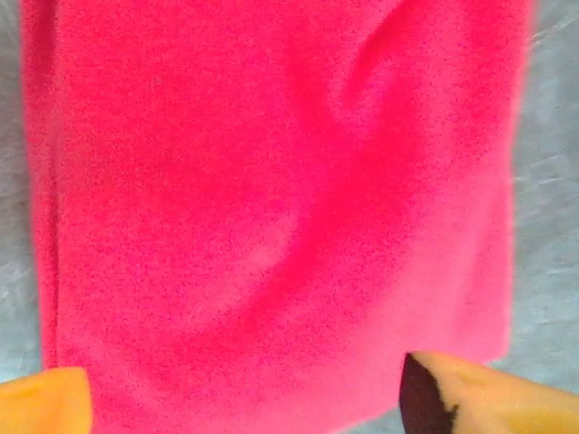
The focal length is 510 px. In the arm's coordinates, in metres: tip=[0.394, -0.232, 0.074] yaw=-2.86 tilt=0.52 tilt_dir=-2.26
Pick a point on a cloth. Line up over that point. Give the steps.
Cloth: pixel (273, 73)
Spot straight below the gripper: (174, 302)
Error right in the image ≈ 0.030 m
Error up in the image ≈ 0.059 m
Image right, in the arm's axes = (cos(yaw), sin(yaw)) = (cos(-2.86), sin(-2.86)) = (-0.961, -0.278)
Image up, in the arm's axes = (-sin(yaw), cos(yaw)) = (0.278, -0.961)
Move = error right · image right + error up · image up = 0.030 · (-0.961, -0.278) + 0.059 · (0.278, -0.961) = (-0.012, -0.065) m
Target = tip + move = (0.394, -0.232) + (-0.012, -0.065) = (0.382, -0.297) m
Length of the move = √((-0.012)² + (-0.065)²) = 0.066 m
Lined up before moving (within 0.02 m)? 0.066 ≥ 0.02, so no
